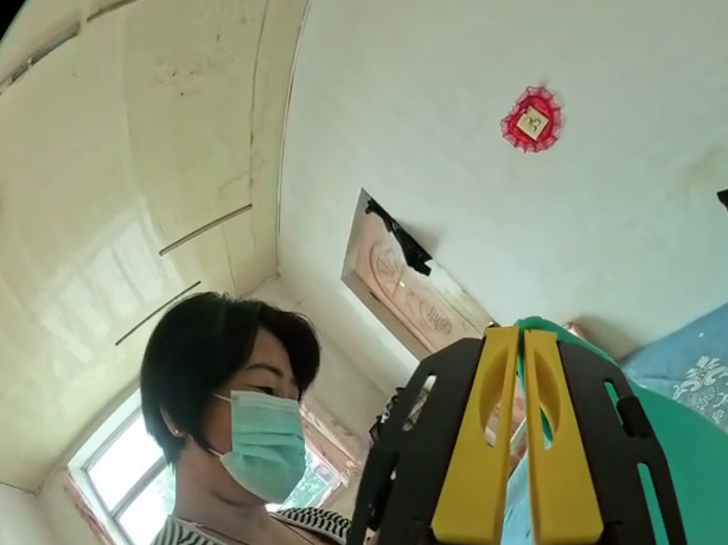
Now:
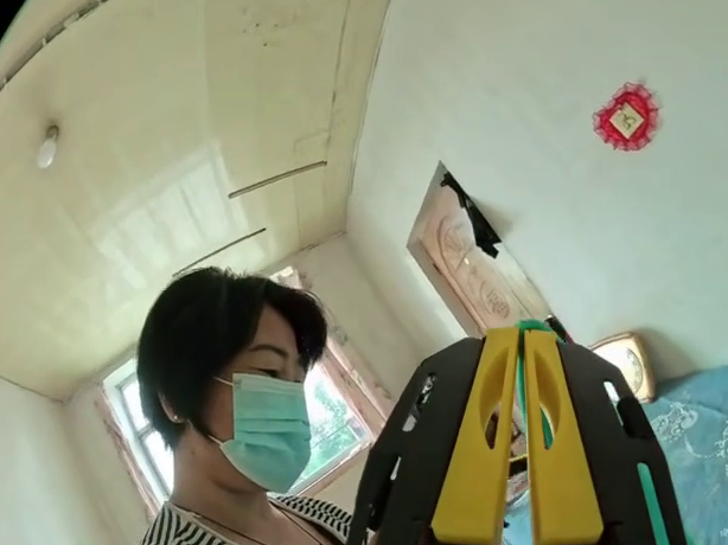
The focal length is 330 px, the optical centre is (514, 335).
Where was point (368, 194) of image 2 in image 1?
[296, 233]
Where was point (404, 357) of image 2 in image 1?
[357, 390]
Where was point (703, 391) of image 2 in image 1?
[648, 364]
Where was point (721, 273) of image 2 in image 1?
[643, 251]
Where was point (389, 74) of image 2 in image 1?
[303, 109]
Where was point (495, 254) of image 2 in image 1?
[427, 271]
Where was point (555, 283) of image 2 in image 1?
[490, 290]
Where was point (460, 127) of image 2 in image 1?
[377, 152]
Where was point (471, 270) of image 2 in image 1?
[408, 292]
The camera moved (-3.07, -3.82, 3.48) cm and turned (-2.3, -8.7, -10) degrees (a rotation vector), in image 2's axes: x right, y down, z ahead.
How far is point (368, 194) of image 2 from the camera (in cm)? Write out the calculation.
In image 1: (296, 233)
Lens distortion: too large to triangulate
Depth by eye ≈ 261.7 cm
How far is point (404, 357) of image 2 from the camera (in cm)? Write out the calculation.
In image 1: (357, 390)
Lens distortion: too large to triangulate
Depth by eye ≈ 327.8 cm
